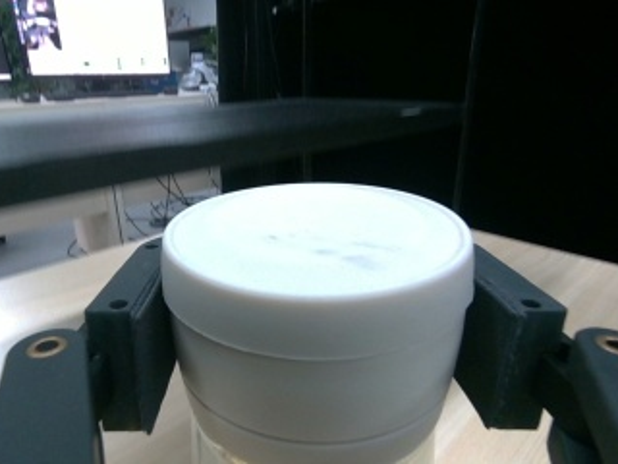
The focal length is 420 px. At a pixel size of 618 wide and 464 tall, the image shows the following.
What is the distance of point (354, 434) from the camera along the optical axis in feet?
0.23

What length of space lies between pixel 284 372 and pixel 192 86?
6.863 feet

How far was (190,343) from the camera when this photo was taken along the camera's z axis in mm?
72

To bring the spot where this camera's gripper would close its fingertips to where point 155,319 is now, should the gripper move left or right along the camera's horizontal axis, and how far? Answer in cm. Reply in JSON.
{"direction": "left", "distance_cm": 2.8}

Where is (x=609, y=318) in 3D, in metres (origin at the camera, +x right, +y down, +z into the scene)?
(0.237, 0.068, 0.352)

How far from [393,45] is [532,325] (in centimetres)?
121.8

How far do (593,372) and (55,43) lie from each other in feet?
6.34

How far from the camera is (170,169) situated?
173mm

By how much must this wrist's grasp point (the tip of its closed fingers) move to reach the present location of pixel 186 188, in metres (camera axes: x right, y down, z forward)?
(-0.489, -0.181, 1.525)

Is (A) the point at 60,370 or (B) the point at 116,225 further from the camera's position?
(B) the point at 116,225

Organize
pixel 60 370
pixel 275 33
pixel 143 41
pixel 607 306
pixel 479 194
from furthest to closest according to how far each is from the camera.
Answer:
pixel 143 41, pixel 275 33, pixel 479 194, pixel 607 306, pixel 60 370

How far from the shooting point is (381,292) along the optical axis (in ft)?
0.20

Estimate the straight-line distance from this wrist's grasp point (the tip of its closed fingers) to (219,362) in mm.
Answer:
50

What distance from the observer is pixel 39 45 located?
4.893 feet

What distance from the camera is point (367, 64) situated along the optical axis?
1.22 metres

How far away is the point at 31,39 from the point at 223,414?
188.2cm

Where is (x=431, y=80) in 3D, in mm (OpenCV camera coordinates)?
(314, -391, 1113)

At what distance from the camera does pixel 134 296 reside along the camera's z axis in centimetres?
7.4

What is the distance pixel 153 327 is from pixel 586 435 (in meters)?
0.07

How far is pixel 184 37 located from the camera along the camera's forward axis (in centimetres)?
467.0

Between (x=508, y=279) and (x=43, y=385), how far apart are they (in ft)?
0.27

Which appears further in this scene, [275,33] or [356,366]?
[275,33]

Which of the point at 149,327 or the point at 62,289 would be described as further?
the point at 62,289

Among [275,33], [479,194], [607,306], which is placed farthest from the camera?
[275,33]

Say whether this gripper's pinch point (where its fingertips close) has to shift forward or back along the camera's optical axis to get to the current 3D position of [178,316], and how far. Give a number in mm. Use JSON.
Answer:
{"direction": "back", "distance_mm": 42}

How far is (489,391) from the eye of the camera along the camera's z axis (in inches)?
3.16

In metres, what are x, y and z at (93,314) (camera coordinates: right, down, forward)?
(-0.037, 0.014, 0.068)
